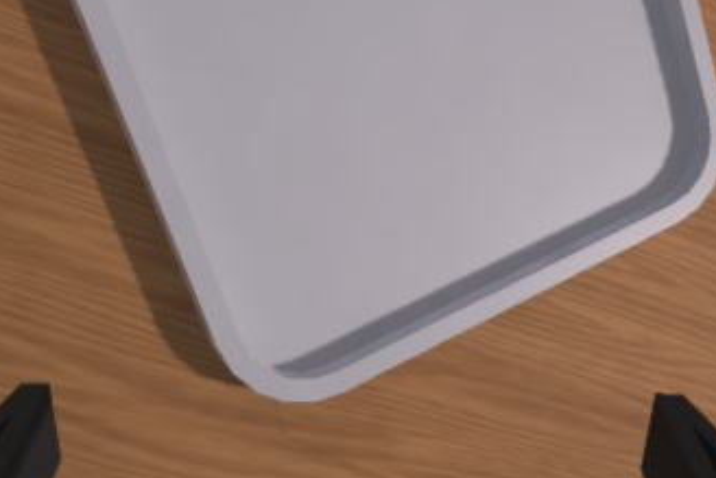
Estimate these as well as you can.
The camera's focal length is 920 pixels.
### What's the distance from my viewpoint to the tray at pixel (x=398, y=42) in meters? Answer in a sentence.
Seen from the camera, the tray lies at a depth of 0.296m.

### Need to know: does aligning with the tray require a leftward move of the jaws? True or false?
false

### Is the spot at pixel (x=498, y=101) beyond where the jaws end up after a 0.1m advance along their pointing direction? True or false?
true

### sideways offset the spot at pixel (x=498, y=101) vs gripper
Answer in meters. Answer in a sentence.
For the fingers to line up with the spot at pixel (x=498, y=101), the hand should shift 0.048m right.

